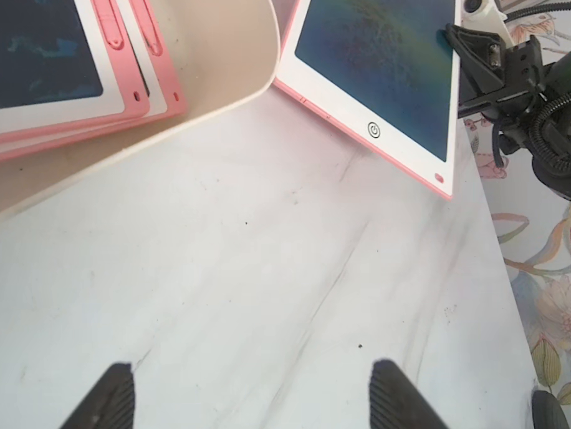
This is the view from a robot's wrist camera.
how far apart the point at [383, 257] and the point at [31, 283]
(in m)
That's roughly 0.309 meters.
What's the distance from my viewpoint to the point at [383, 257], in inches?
It's roughly 16.2 inches from the lens.
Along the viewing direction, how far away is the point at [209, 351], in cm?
23.7 centimeters, roughly.
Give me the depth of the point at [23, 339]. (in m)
Close to 0.168 meters.
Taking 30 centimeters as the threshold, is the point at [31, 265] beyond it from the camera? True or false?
False
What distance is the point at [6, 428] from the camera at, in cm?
Looks like 16.0 centimeters.
